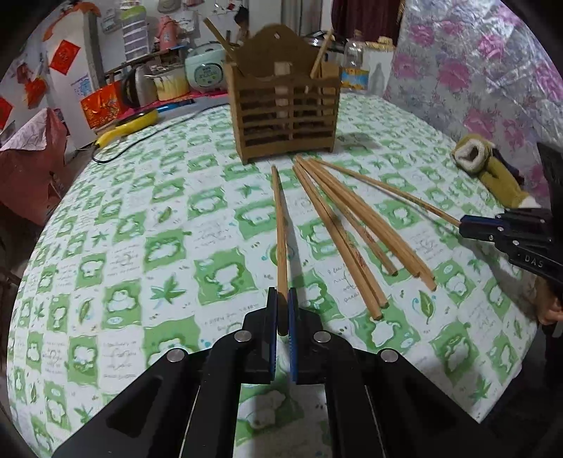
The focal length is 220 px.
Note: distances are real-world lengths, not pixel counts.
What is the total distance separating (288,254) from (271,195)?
8.0cm

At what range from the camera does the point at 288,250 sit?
177 millimetres

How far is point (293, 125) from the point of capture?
260mm

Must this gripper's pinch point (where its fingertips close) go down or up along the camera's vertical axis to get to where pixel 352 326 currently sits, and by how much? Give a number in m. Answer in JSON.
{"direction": "down", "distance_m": 0.024}

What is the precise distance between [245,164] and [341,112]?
0.345 metres

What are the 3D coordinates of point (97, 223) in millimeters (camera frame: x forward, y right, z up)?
(199, -234, 21)

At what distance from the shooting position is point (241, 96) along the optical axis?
209 mm

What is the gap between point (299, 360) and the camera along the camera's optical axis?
70 millimetres

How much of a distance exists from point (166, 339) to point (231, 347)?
83mm

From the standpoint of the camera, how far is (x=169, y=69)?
0.607 meters

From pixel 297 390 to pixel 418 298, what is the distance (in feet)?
0.379

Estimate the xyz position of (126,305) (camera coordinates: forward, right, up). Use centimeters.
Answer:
(13.4, -12.5, -5.3)

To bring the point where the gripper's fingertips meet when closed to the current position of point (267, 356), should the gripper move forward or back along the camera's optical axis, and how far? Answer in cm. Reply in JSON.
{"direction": "back", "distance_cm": 5.9}

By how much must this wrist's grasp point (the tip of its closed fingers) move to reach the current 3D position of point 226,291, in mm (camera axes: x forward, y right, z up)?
(19, -40, -3)

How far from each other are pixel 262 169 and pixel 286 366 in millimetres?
225

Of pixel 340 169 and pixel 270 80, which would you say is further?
pixel 340 169

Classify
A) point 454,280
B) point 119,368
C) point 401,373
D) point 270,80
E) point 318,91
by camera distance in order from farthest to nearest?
point 318,91
point 270,80
point 454,280
point 119,368
point 401,373

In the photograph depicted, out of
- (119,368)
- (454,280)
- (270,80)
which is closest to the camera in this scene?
(119,368)

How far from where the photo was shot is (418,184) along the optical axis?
9.91 inches

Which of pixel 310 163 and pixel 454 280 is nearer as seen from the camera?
pixel 454 280

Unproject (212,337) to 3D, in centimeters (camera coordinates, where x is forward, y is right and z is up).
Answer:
(12.6, -4.6, -6.4)

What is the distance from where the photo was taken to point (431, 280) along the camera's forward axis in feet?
0.493

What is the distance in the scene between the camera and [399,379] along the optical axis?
5.1 centimetres

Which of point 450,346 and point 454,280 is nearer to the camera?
point 450,346

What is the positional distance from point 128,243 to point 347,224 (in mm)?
217

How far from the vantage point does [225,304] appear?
14.3cm

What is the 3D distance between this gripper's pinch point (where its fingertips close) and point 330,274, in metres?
0.049
